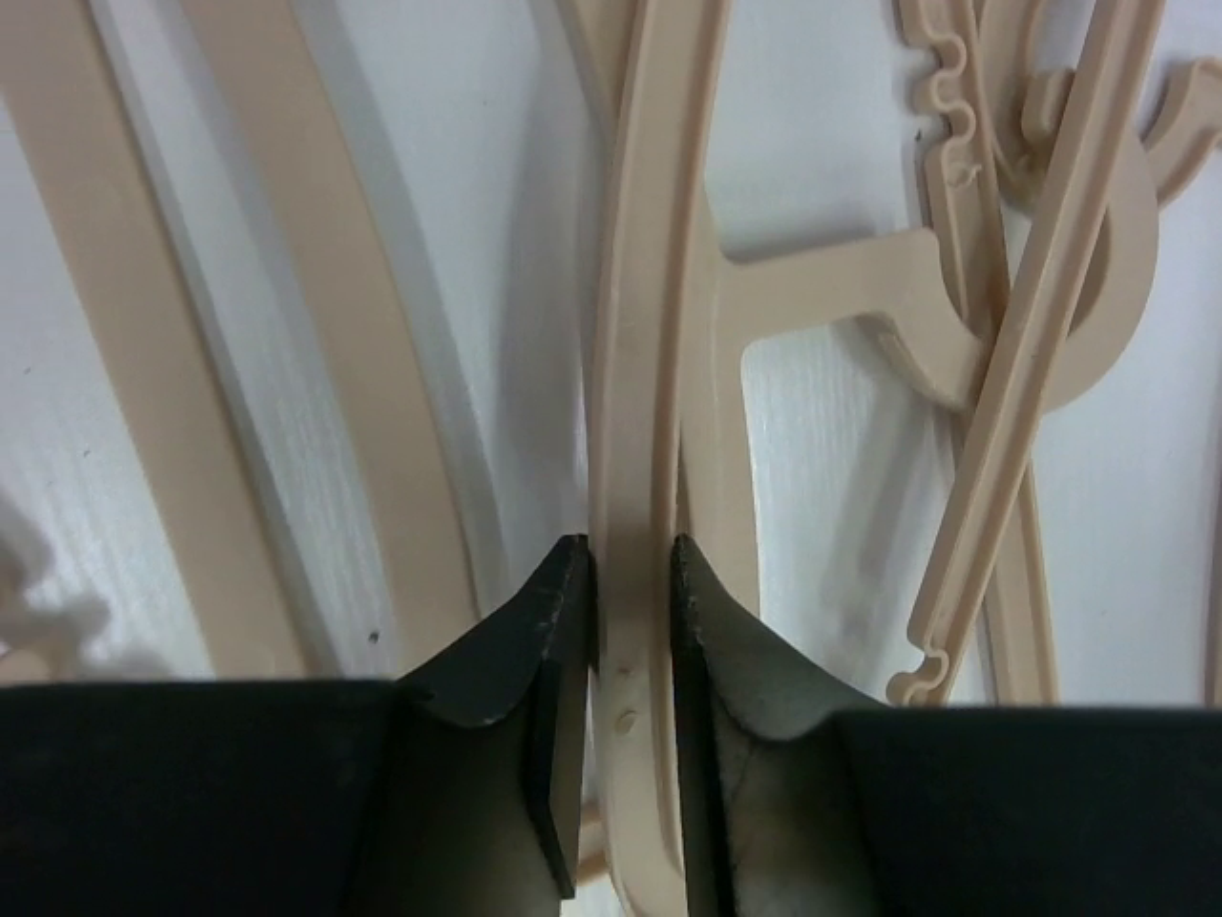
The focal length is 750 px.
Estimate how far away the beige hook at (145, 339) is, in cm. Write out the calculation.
Physical size ≈ 1.7 cm
Opposite edges: (102, 354), (196, 322)
Size in the image = √((196 − 102)² + (354 − 322)²) = 99 px
Depth = focal length × physical size ÷ size in the image = 750 × 1.7 ÷ 99 = 12.9 cm
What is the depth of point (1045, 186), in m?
0.177
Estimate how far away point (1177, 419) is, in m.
0.212
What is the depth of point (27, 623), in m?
0.132
